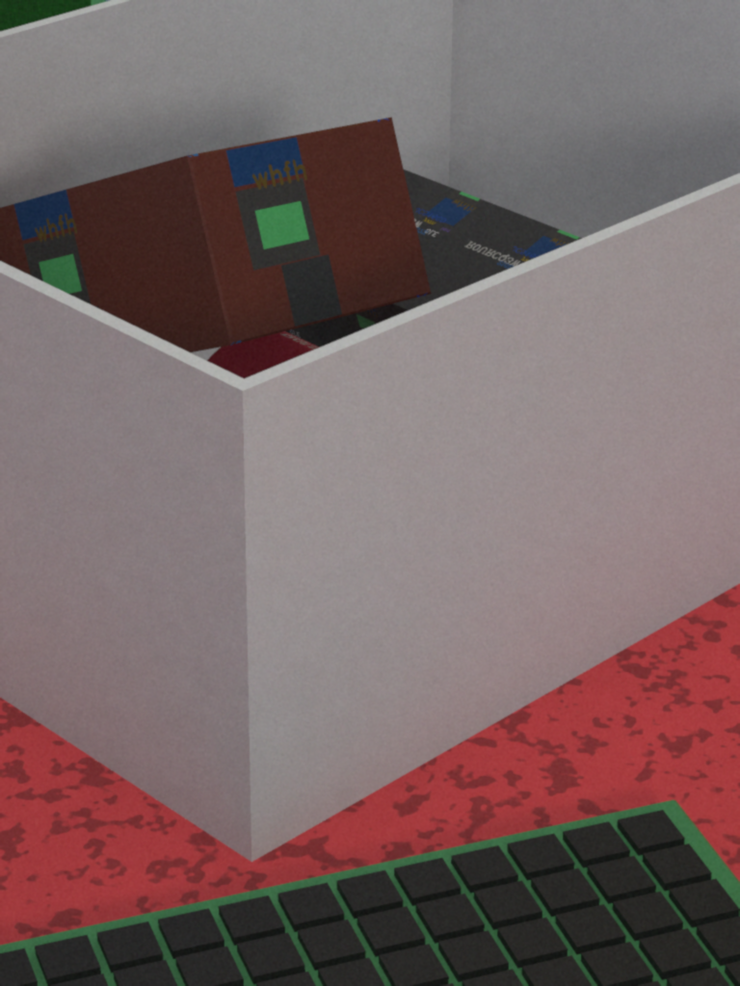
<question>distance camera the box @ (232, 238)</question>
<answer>Approximately 0.882 meters.</answer>
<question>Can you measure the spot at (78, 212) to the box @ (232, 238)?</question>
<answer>Approximately 0.071 meters.</answer>
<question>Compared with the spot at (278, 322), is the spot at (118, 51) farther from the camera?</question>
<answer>Yes.</answer>
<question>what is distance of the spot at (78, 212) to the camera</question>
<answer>Approximately 0.923 meters.</answer>
